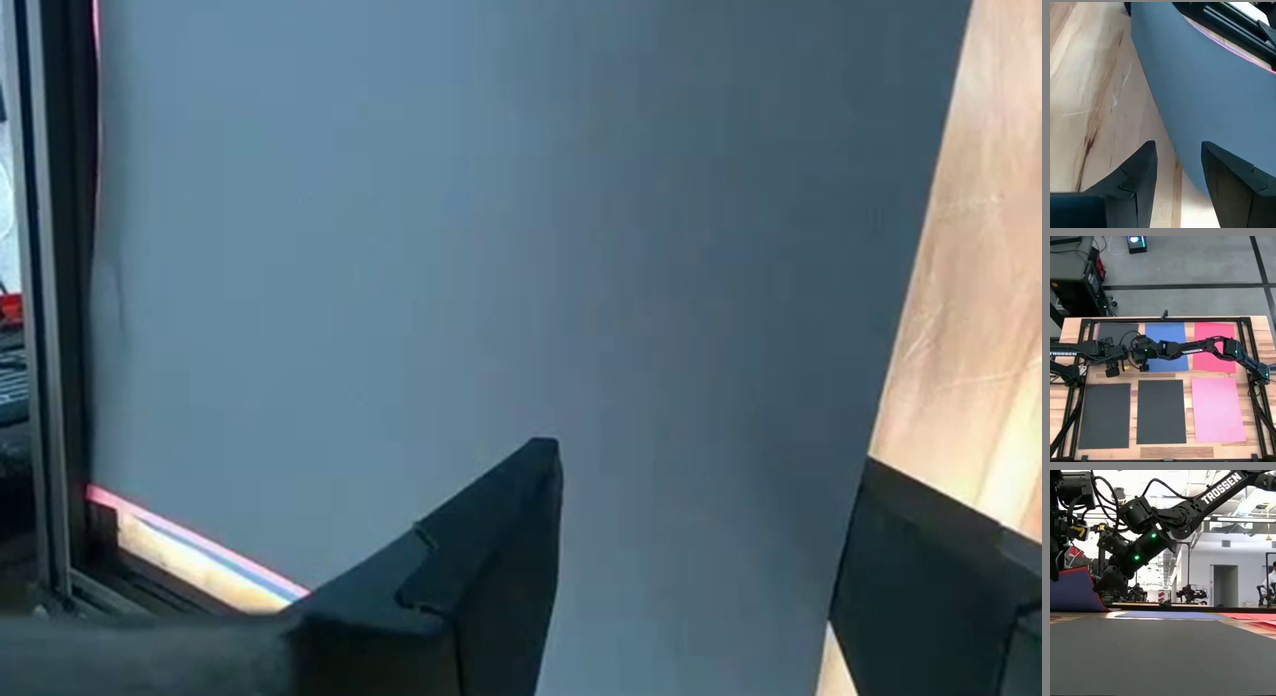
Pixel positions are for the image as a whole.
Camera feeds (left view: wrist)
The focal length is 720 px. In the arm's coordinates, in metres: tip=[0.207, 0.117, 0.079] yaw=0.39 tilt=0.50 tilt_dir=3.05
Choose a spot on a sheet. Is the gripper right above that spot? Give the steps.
Sheet: at (506, 232)
Going straight down, the gripper lands at: (792, 397)
Error right in the picture ~ -0.075 m
Error up in the picture ~ 0.039 m
Picture right, in the arm's axes = (cos(yaw), sin(yaw)) = (cos(0.39), sin(0.39)) = (0.925, 0.380)
Picture up, in the arm's axes = (-sin(yaw), cos(yaw)) = (-0.380, 0.925)
Move = error right * picture right + error up * picture up = -0.075 * (0.925, 0.380) + 0.039 * (-0.380, 0.925) = (-0.084, 0.008) m
New position = tip + move = (0.207, 0.117) + (-0.084, 0.008) = (0.123, 0.125) m
Distance to move = sqrt((-0.084)**2 + 0.008**2) = 0.084 m
Lined up (within 0.02 m)? 0.084 >= 0.02, so no
